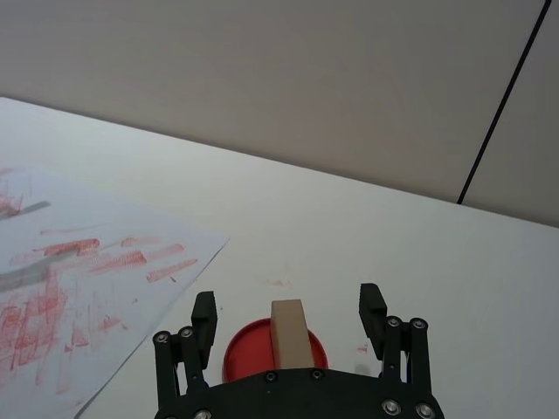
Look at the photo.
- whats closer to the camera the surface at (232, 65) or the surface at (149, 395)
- The surface at (149, 395).
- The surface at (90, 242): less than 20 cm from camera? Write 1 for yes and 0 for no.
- 0
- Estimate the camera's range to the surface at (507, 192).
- ~37.9 cm.
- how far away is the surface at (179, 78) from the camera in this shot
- ~43.1 cm.
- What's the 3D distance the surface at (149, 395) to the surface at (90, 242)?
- ~15.6 cm.
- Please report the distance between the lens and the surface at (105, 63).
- ~45.3 cm.
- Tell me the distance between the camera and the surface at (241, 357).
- ~21.9 cm.
